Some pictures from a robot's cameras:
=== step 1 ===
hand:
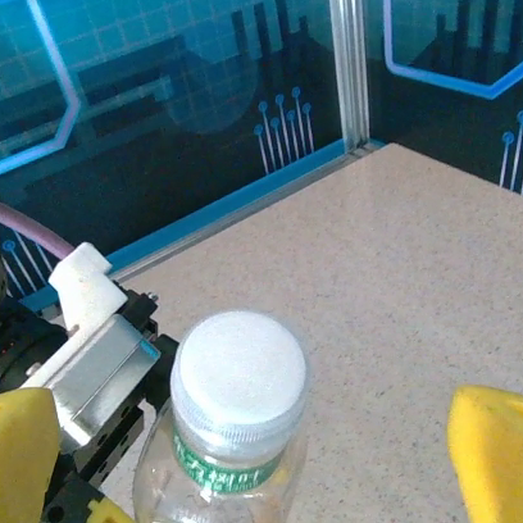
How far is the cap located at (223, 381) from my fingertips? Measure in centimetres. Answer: Around 4.7cm
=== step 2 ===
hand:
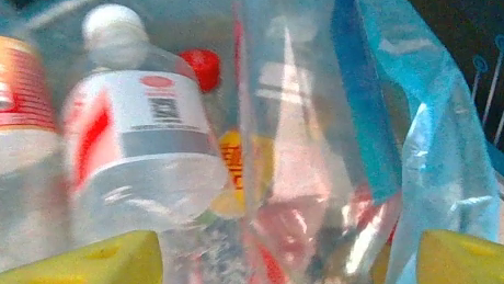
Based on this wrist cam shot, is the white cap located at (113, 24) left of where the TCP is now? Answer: Yes
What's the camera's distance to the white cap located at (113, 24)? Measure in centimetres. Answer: Around 23.2cm
